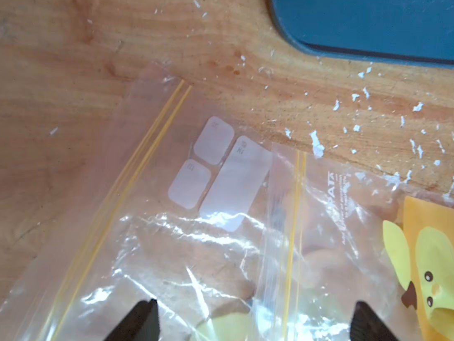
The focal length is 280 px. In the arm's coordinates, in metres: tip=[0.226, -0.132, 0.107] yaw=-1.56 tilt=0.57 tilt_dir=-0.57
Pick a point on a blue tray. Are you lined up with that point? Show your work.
Blue tray: at (404, 12)
Where the gripper would land: (209, 240)
Gap right in the image ≈ 0.151 m
Gap up in the image ≈ 0.155 m
Image right, in the arm's axes = (cos(yaw), sin(yaw)) = (cos(-1.56), sin(-1.56)) = (0.011, -1.000)
Image up, in the arm's axes = (-sin(yaw), cos(yaw)) = (1.000, 0.011)
Move = gap right × image right + gap up × image up = 0.151 × (0.011, -1.000) + 0.155 × (1.000, 0.011) = (0.157, -0.149) m
New position = tip + move = (0.226, -0.132) + (0.157, -0.149) = (0.383, -0.281) m
Distance to move = √(0.157² + (-0.149)²) = 0.216 m
Lined up (within 0.02 m)? 0.216 ≥ 0.02, so no
